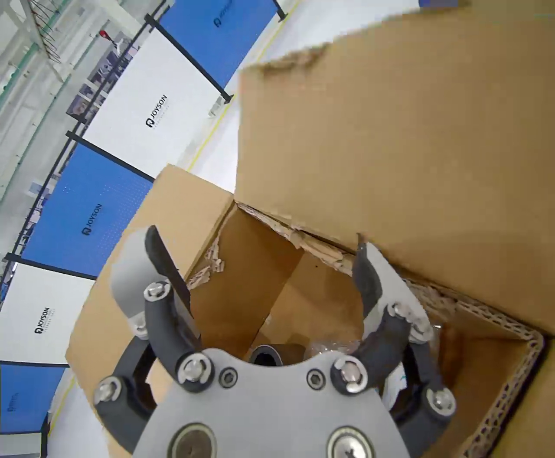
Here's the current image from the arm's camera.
depth to the surface at (109, 148) = 2.18 meters.
the surface at (198, 137) z distance from camera = 2.73 meters.
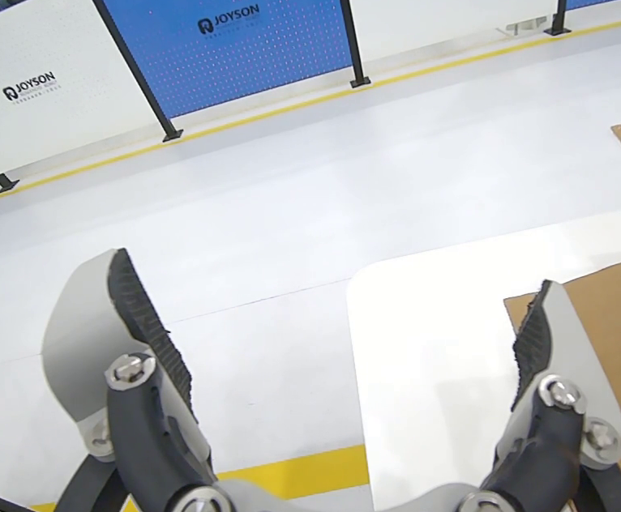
depth to the surface at (77, 53) = 2.58 meters.
the surface at (341, 201) z distance from camera = 1.86 meters.
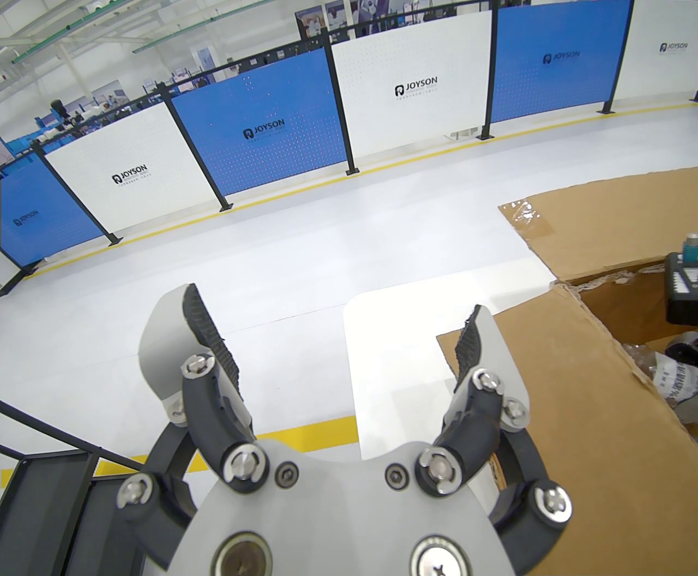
depth to the surface at (499, 242) = 1.60 meters.
the surface at (104, 525) z distance from camera = 0.84 meters.
